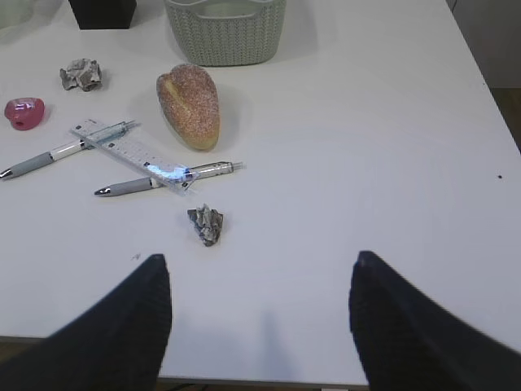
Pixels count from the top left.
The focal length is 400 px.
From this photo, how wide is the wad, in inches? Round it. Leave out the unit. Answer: 1
